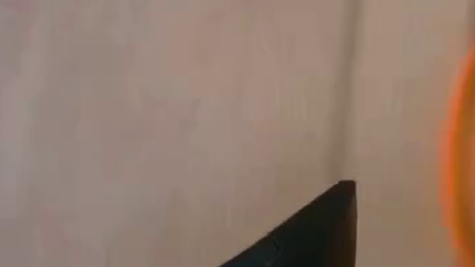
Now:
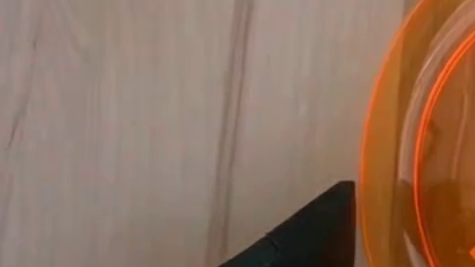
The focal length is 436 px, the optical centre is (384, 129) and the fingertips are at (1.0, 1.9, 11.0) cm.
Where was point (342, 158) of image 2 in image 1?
[424, 153]
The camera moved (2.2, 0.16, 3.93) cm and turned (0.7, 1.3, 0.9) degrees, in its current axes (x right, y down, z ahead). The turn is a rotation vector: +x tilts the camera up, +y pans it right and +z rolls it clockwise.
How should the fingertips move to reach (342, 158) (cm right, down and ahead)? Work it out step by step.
Same point in image 1: (424, 153)
Lens distortion: small
Corrected for the turn = (424, 153) rotated by (-0.7, -1.3, -0.9) degrees = (414, 158)
Disparity in x = 414 - 342 = 72 px
Pixels from centre = 414 - 384 = 30 px
Depth = (focal length * move right - pixels from centre * move ahead) / disparity = (436 * 2.2 - 30 * 3.93) / 72 = (959.2 - 117.9) / 72 = 841.3 / 72 = 11.7 cm
Right of the camera = (x - centre x) * depth / focal length = (342 - 384) * 11.7 / 436 = -1.1 cm
Down from the camera = (y - centre y) * depth / focal length = (158 - 129) * 11.7 / 436 = 0.8 cm
Offset = (right, down, depth) - fingertips = (-1.1, 0.8, 11.7) - (1.0, 1.9, 11.0) = (-2.1, -1.1, 0.7) cm
Is that point where the fingertips would close? maybe
